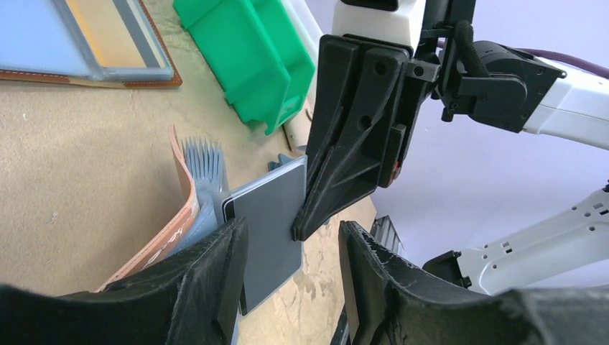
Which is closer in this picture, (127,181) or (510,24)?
(127,181)

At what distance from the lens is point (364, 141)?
220 millimetres

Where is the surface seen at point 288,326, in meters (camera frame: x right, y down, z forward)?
(-0.020, 0.146, 0.296)

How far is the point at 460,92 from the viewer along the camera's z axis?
249 millimetres

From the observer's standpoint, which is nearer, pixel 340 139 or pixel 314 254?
pixel 340 139

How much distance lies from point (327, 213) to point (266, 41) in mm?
196

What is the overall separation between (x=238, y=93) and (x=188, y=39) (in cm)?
7.7

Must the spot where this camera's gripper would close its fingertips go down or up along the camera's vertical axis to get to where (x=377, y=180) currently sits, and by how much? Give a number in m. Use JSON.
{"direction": "up", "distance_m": 0.021}

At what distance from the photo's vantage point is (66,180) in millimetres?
175

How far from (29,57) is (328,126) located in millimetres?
174

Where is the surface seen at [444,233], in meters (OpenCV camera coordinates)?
(0.318, 0.136, 0.720)

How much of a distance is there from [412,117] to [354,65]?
2.25 inches

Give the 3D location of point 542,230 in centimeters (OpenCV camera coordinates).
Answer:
(29.0, 6.9, 37.9)

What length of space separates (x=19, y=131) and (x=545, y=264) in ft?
1.649

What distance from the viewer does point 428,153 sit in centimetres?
68.3

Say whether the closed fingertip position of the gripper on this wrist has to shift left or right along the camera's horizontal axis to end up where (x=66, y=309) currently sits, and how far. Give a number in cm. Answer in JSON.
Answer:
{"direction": "left", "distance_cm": 2.4}

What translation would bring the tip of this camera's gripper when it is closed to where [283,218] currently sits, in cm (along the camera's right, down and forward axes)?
(-0.7, 0.1, 3.1)

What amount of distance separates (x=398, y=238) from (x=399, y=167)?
1.873 ft

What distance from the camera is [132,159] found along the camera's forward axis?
21.8 cm

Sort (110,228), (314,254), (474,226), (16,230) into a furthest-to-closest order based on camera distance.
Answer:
(474,226) > (314,254) > (110,228) > (16,230)

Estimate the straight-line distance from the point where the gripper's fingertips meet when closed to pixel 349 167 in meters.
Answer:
0.077

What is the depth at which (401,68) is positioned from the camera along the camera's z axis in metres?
0.183

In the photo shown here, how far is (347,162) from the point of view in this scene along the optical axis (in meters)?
0.200

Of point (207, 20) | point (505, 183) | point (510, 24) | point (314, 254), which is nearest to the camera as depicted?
point (207, 20)

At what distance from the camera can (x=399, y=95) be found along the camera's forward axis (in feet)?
0.667

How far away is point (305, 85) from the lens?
426 mm

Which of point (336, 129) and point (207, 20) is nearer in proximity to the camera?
point (336, 129)
